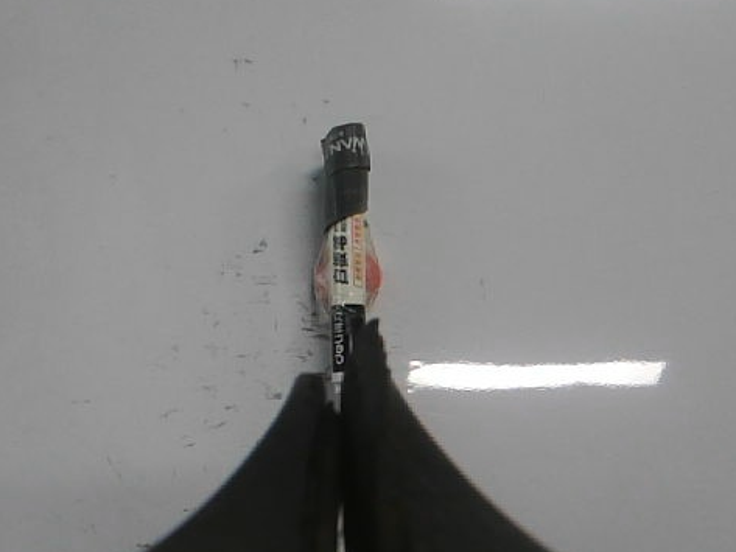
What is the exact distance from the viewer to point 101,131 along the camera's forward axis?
1.176ft

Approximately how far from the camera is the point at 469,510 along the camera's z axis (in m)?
0.082

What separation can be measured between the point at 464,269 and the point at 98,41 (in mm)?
208

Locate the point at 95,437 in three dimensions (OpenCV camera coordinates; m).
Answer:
(-0.118, 0.070, 0.332)

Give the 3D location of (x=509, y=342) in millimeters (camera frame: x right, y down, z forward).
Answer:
(63, 30, 343)

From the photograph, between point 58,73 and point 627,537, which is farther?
point 58,73

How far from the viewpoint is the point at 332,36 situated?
0.369 m

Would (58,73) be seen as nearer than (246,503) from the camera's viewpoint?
No

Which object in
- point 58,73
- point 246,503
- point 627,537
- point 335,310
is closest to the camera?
point 246,503

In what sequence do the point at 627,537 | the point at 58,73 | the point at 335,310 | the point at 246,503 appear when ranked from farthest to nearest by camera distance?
the point at 58,73 > the point at 627,537 > the point at 335,310 > the point at 246,503

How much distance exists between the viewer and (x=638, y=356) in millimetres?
342

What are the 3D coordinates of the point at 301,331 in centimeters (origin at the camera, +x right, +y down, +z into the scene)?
(-3.0, 2.5, 34.2)

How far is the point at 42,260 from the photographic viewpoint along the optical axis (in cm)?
34.6

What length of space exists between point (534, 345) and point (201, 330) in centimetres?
14.9

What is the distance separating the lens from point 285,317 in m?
0.343

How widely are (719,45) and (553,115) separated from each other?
0.088 meters

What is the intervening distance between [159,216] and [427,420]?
153 mm

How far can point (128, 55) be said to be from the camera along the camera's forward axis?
14.40 inches

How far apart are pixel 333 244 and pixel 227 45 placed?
142 mm

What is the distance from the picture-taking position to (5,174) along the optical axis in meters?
0.354

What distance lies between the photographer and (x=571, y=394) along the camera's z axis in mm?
339

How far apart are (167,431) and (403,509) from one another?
271mm

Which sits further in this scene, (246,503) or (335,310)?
(335,310)
